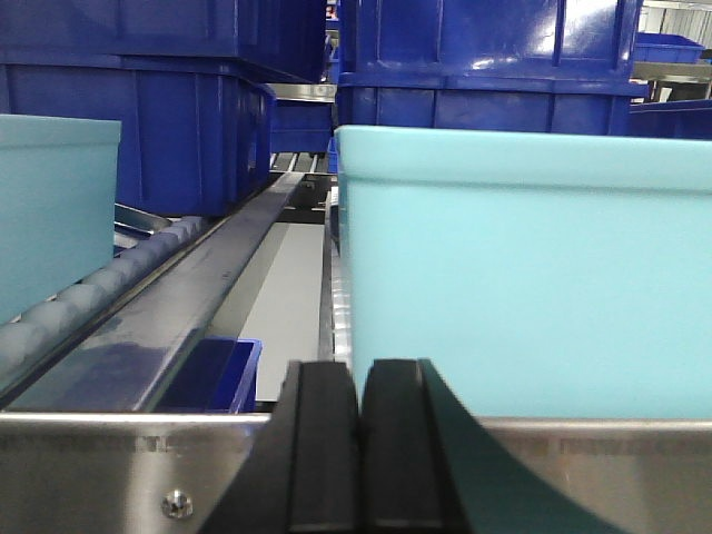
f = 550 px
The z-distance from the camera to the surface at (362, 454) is 8.5 cm.
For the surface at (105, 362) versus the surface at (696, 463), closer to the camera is the surface at (696, 463).
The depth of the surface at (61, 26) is 57.3 cm.
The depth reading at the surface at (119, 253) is 46.4 cm.
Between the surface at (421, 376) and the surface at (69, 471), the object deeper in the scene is the surface at (69, 471).
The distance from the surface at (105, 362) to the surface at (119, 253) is 23.8 cm.
